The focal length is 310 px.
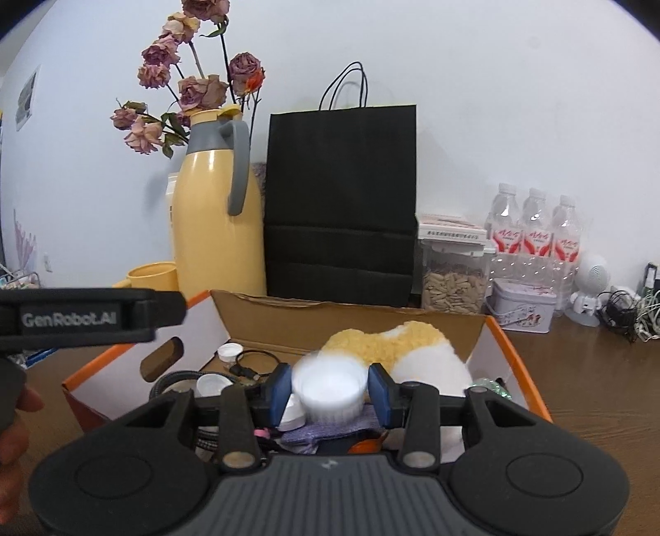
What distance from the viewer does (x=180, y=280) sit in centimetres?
42.3

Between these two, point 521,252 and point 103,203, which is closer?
point 521,252

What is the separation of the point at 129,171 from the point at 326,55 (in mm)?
636

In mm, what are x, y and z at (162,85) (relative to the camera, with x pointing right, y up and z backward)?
(-324, 409, -419)

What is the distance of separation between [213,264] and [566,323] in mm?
599

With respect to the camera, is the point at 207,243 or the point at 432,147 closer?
the point at 207,243

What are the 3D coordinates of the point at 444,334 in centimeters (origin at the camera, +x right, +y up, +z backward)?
(12.1, -3.9, -30.8)

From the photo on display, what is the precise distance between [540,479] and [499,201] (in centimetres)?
53.7

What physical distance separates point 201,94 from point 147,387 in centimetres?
41.8

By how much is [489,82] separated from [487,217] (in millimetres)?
269

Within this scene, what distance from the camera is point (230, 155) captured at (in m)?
0.37

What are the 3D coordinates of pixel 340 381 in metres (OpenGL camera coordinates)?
(0.005, -0.037, -0.131)

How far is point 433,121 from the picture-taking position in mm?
473

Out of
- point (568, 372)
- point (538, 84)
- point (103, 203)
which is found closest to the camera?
point (568, 372)

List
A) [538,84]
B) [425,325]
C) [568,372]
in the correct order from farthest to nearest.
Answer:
1. [538,84]
2. [568,372]
3. [425,325]

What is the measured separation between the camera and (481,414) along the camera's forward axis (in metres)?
0.07

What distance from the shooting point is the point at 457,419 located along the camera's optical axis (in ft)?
0.29

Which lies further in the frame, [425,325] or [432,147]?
[432,147]

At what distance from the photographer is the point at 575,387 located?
0.884ft

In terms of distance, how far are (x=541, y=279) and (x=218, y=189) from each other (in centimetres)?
53.9

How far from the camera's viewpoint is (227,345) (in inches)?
13.82

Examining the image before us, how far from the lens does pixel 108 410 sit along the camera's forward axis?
0.619 ft

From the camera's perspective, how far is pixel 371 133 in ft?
1.36
